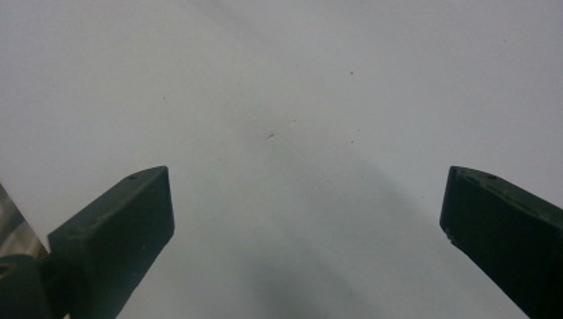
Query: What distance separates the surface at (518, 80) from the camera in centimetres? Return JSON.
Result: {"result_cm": 20.8}
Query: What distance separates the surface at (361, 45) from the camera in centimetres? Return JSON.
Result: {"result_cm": 21.0}
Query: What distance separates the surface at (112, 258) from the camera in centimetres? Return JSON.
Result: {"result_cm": 6.5}
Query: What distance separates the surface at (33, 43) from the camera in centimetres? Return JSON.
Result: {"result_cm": 18.7}
